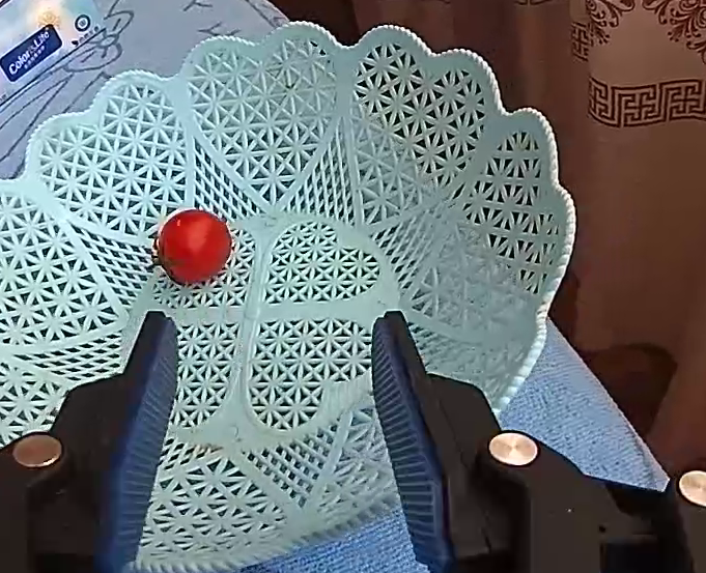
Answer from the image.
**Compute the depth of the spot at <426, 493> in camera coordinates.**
around 85 mm

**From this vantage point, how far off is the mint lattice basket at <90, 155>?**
around 250 mm

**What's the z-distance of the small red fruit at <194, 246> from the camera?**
around 229 mm

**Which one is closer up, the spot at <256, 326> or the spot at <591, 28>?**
the spot at <256, 326>

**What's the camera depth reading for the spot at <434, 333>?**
around 204 mm

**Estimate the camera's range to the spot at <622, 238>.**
around 729 mm

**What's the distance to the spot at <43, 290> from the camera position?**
around 227 mm

